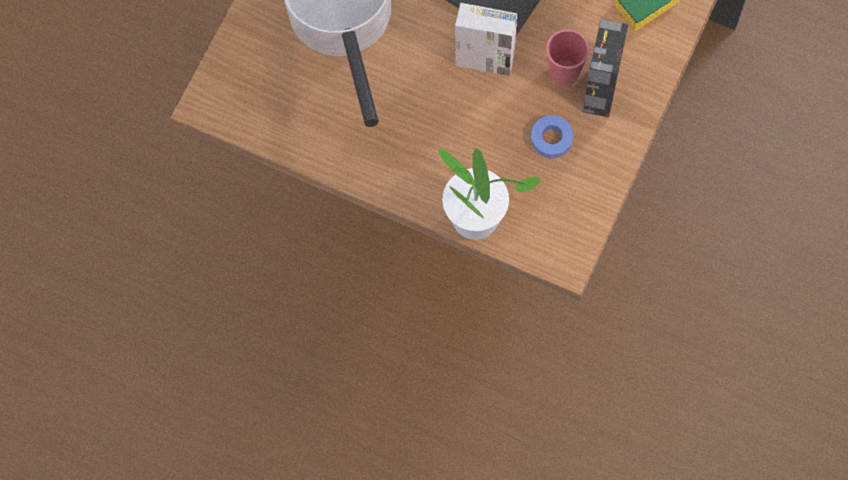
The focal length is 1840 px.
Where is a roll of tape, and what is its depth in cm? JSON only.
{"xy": [552, 125], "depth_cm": 288.0}
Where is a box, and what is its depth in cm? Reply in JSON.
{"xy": [485, 39], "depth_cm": 281.2}
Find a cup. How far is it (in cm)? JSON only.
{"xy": [566, 56], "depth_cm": 291.7}
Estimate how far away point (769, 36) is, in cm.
388.1
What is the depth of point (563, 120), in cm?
288.1
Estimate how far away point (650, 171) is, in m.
3.79
